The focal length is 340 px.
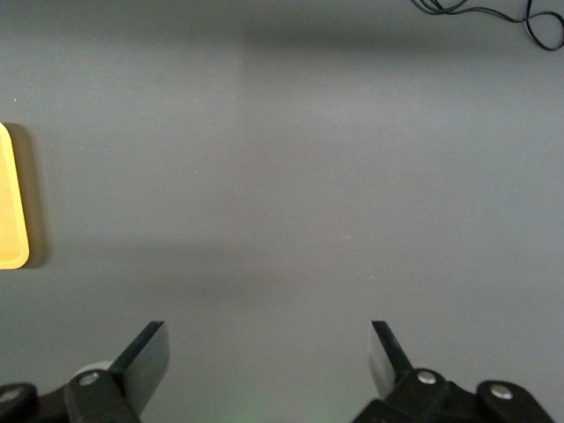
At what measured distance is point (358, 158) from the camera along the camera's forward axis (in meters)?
0.58

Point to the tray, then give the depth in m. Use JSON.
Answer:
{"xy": [11, 212], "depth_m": 0.614}

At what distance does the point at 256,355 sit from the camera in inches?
25.87

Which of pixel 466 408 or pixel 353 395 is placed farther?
pixel 353 395

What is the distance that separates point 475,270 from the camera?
61.7 cm

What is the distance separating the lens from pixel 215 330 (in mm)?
650

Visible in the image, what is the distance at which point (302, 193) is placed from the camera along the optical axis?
0.60 m

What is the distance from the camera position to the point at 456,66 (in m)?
0.56

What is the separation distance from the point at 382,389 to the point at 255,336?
557 mm

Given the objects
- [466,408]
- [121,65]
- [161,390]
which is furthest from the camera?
[161,390]

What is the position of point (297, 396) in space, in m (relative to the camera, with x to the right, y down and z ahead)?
(0.026, 0.363, 0.671)

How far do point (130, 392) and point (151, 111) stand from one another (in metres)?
0.55

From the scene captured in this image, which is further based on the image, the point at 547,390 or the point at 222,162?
the point at 547,390

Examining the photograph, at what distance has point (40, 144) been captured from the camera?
1.946 ft

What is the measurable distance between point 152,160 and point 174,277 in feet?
0.71

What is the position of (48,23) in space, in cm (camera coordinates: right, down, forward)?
(-38.8, -31.3, 55.8)

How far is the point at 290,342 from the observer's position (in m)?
0.65

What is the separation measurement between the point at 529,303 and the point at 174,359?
68.1 centimetres
